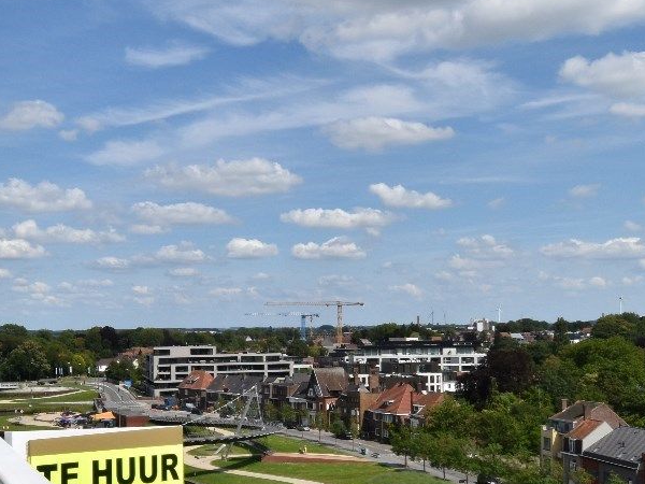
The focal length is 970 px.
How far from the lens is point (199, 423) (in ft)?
161

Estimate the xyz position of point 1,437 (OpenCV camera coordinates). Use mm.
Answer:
(-633, 385, 1841)

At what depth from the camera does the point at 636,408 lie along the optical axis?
140 ft

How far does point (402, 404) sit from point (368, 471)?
11046mm

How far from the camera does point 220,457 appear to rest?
136 ft

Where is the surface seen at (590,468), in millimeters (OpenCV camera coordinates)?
(8827, 7589, 32802)

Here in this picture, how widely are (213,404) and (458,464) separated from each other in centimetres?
2808

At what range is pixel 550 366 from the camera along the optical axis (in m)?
50.2

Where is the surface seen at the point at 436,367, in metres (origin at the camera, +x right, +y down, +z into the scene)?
(8.20, 9.28, 71.56)

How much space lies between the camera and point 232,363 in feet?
252

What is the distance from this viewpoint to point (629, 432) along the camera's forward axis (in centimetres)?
3289

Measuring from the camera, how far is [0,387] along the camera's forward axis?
6494cm

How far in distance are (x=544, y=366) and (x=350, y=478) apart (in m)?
17.4

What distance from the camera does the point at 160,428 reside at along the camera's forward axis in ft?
24.2

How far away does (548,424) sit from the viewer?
1425 inches
